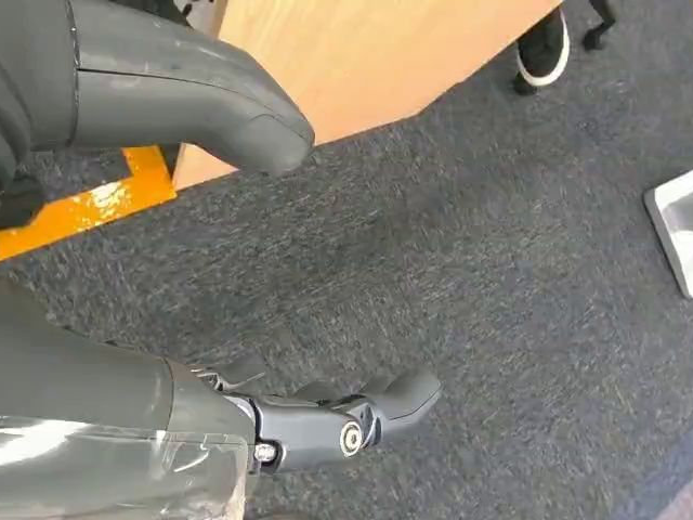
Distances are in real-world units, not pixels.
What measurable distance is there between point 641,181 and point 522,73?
507mm

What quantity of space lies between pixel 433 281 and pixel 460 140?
0.345m

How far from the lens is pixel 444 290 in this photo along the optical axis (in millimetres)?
1035

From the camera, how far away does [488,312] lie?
1.072 m

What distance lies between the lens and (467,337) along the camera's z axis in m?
1.039

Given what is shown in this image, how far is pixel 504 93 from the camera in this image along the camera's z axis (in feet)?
3.903

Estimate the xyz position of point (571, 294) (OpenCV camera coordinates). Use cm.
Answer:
(54.7, 8.4, 117.8)

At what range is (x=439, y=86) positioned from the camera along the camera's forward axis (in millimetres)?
919

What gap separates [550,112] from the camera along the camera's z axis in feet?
4.093

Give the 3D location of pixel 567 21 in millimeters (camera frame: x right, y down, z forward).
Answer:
(615, -667, 1343)

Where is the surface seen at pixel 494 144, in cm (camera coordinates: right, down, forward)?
(35.3, -27.7, 115.1)

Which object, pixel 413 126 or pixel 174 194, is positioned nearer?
pixel 174 194

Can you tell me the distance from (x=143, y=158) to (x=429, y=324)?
0.656 metres

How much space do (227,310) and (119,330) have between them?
187mm

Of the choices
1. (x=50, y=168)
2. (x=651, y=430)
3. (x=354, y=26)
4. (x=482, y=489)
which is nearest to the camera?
(x=354, y=26)

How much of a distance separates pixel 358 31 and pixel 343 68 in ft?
0.290

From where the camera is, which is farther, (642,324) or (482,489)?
(642,324)

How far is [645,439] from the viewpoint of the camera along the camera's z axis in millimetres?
1198

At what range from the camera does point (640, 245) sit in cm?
130.8

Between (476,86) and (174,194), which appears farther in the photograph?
(476,86)

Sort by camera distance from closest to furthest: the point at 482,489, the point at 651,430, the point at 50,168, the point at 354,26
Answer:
the point at 354,26
the point at 50,168
the point at 482,489
the point at 651,430

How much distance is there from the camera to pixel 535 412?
1079 mm

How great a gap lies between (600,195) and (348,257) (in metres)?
0.755
